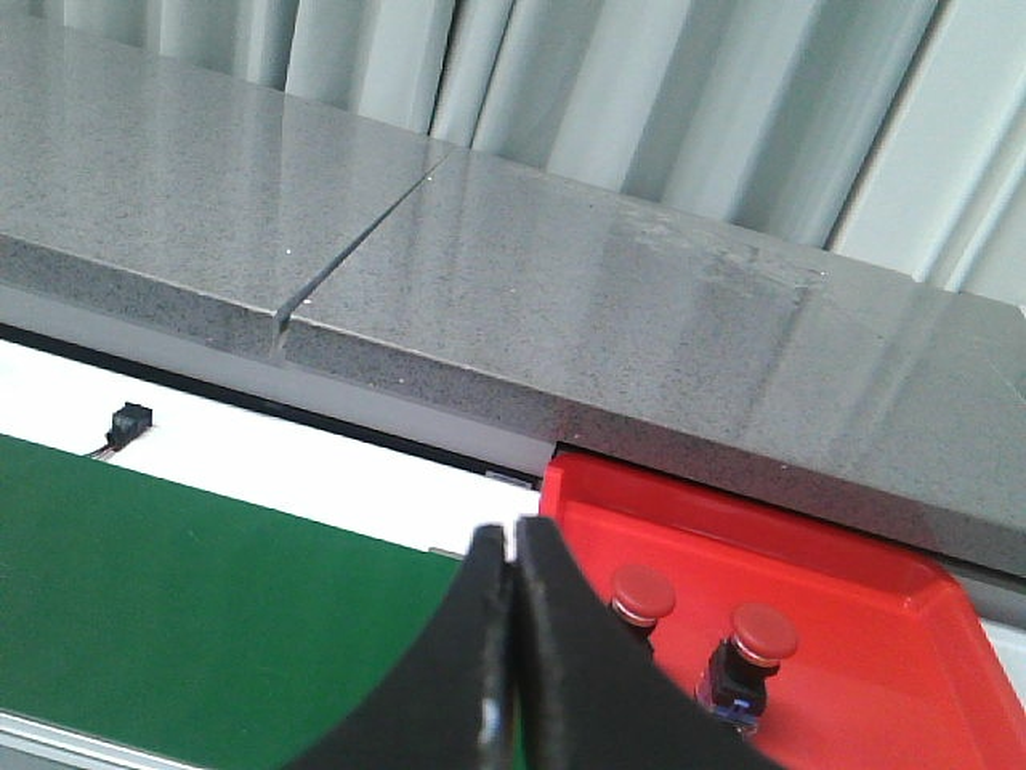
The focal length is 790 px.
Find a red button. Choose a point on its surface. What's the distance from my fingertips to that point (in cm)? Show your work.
Where the fingertips would meet: at (528, 583), depth ≈ 11.7 cm
Red button: at (763, 629), depth ≈ 43.1 cm
Forward = object depth − fingertip depth = 43.1 − 11.7 = 31.4 cm
Right of the fingertips ≈ 13.6 cm
Down from the fingertips ≈ 11.0 cm
Distance = √(forward² + right² + down²) = √(31.4² + 13.6² + 11.0²) = 35.9 cm
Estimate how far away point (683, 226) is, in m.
1.052
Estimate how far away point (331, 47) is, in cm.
109.8
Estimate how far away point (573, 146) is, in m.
1.127
